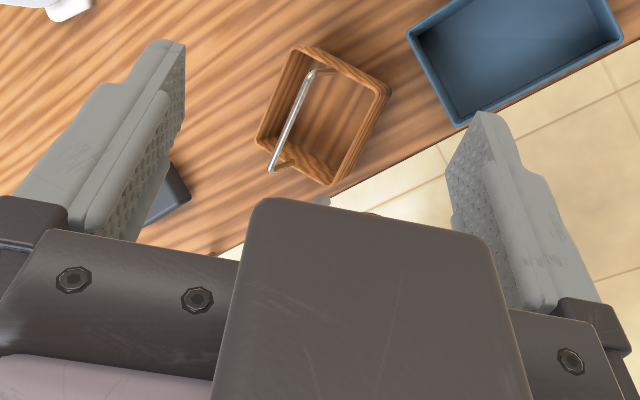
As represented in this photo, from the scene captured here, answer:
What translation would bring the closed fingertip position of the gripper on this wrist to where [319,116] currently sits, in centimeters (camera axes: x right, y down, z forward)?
(-0.3, -5.5, 30.6)

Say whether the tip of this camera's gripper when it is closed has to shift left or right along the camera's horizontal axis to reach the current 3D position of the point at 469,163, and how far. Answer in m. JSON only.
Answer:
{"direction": "right", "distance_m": 0.046}

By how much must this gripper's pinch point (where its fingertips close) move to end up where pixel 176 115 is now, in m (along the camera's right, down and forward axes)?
(-0.048, 0.002, -0.009)

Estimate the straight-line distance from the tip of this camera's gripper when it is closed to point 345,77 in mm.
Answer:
300

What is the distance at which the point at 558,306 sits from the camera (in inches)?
3.84

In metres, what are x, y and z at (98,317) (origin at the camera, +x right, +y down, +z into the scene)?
(-0.031, 0.016, 0.063)

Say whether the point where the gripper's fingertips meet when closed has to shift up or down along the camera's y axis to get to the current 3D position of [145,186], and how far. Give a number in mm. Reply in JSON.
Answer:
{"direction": "down", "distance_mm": 26}

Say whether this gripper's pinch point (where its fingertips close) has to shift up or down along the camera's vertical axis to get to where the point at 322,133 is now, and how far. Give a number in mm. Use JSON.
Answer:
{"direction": "up", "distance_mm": 38}

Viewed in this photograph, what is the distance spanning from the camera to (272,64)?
1.535ft

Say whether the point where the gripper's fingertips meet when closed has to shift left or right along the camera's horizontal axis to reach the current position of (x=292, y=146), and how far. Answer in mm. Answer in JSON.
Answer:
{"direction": "left", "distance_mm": 31}

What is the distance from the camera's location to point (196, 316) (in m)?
0.07

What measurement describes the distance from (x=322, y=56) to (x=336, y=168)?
0.11 metres

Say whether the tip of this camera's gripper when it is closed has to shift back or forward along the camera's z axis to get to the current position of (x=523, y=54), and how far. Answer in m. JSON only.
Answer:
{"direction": "forward", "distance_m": 0.227}

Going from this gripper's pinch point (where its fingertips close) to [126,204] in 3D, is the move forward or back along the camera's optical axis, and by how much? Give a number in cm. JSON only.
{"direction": "back", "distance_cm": 4.5}

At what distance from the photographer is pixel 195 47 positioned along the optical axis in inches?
19.47

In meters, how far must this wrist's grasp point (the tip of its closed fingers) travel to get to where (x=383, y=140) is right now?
0.30

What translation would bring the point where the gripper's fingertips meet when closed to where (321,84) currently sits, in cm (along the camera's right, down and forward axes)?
(-0.1, -8.5, 29.6)

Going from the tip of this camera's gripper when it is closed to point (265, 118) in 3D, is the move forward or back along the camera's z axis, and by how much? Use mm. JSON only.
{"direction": "forward", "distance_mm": 272}

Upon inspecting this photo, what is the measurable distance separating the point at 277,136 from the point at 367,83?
127mm

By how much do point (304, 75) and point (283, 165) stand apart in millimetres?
107
